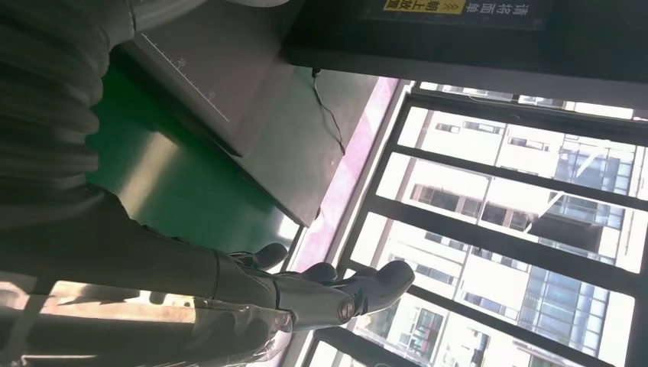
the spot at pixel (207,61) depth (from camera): 33.3cm
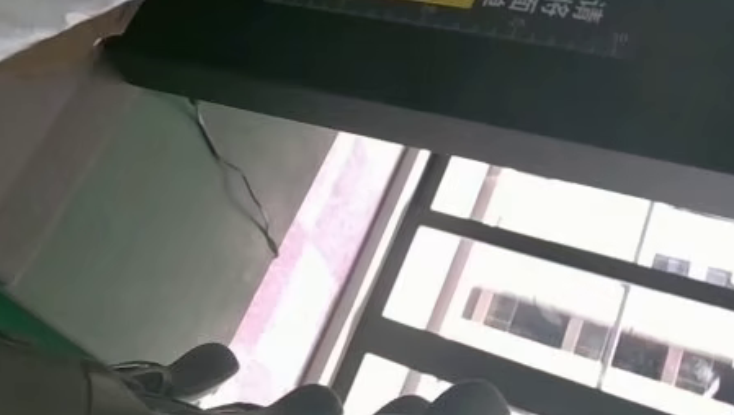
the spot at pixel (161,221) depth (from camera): 55.9cm
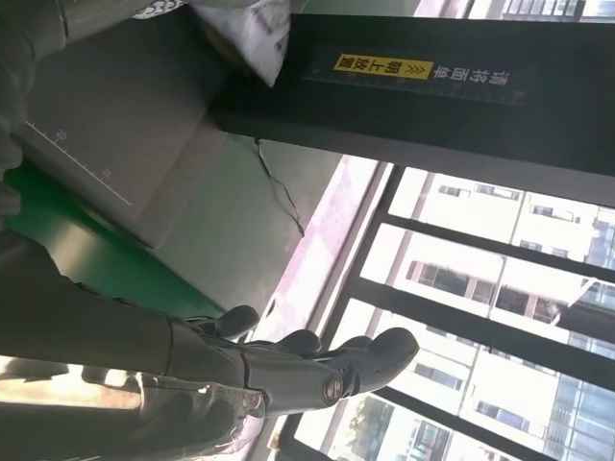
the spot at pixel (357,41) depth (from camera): 39.3cm
